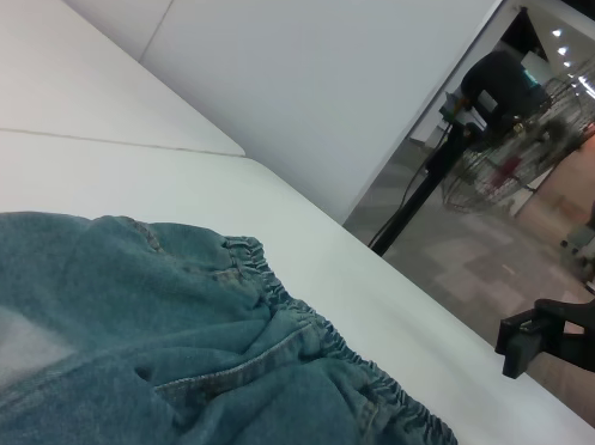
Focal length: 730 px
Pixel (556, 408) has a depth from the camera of 77.4 cm.
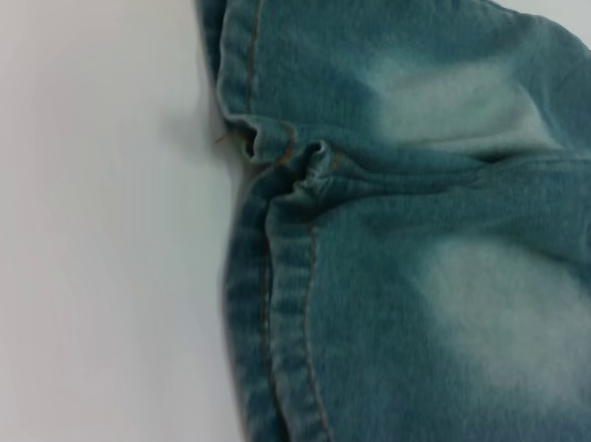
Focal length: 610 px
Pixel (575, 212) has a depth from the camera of 31.1 cm.
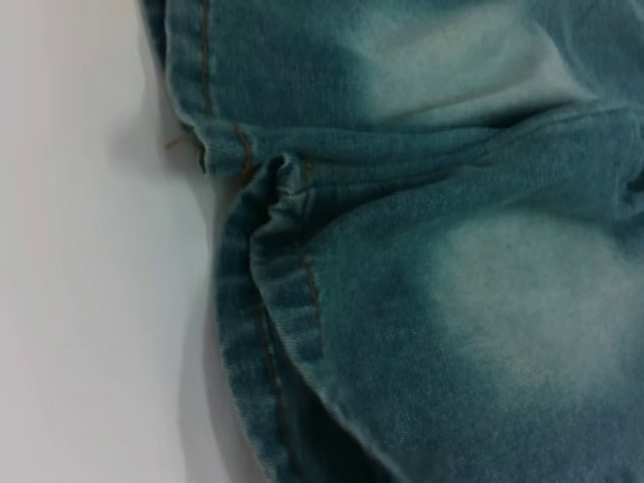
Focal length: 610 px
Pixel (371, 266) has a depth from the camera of 22.1 cm.
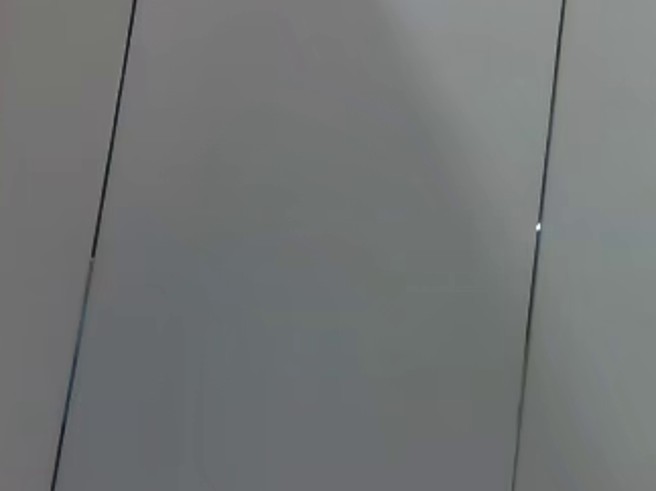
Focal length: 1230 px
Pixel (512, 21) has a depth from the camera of 104.1 cm.
